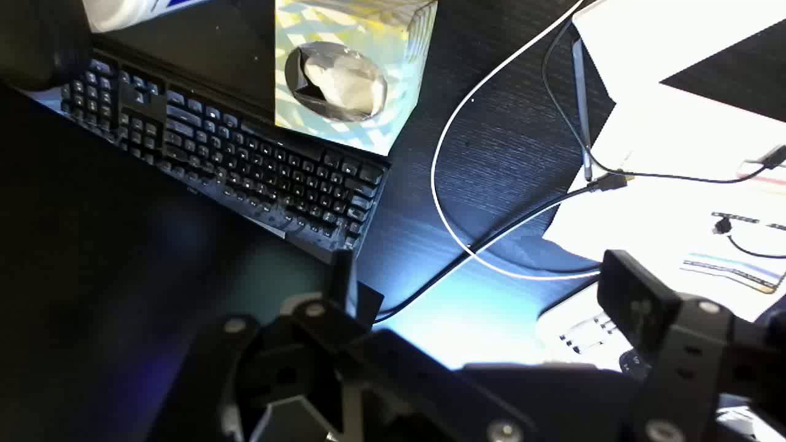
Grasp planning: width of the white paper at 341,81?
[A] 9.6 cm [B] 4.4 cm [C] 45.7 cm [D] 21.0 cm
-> [B] 4.4 cm
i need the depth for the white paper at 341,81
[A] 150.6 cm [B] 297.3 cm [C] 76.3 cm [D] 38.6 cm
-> [D] 38.6 cm
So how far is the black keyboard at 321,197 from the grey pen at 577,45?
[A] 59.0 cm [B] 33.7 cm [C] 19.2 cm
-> [B] 33.7 cm
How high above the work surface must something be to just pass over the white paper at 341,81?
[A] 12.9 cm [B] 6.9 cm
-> [A] 12.9 cm
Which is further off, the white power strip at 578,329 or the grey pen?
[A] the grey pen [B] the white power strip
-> [B] the white power strip
